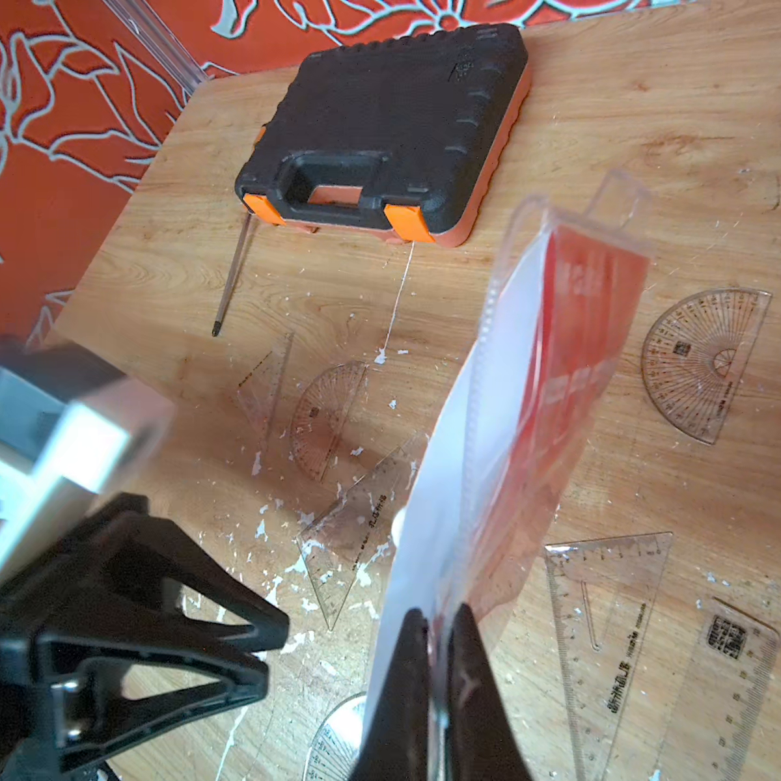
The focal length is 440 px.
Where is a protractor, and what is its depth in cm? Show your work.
Pixel: (698, 343)
Opposite edges: (669, 420), (720, 289)
Apparent size = √((720 - 669)² + (420 - 289)²) = 141 px
Real size ≈ 8.9 cm
Distance = focal length · real size / apparent size = 440 · 8.9 / 141 = 27.8 cm
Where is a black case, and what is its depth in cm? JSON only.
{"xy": [390, 112], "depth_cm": 39.7}
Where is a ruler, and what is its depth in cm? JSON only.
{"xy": [720, 701], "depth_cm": 21.2}
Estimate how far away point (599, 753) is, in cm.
22.2
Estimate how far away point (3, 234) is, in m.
0.601
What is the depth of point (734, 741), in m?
0.205
